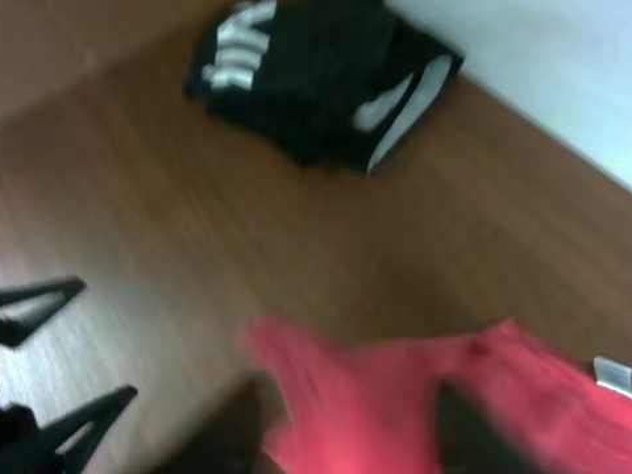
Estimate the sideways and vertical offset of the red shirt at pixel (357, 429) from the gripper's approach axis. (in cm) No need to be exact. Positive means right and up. (1, -27)
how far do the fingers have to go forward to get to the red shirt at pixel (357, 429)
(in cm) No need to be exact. 22
